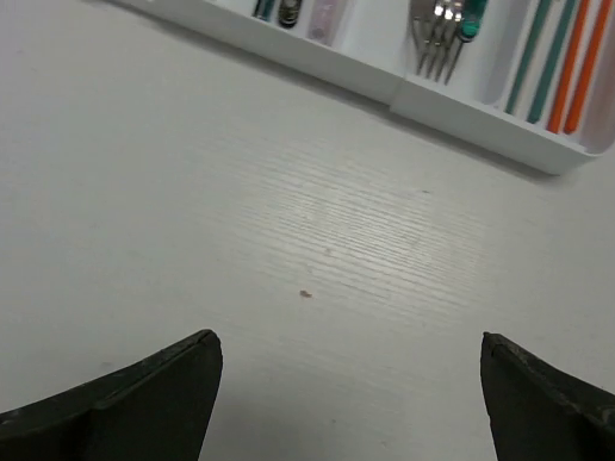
- depth to the teal handle @ x=553, y=58: 32cm
- gripper approach offset of the white cutlery tray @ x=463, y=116: 18cm
- left/right shift for the white cutlery tray: Right: 6cm
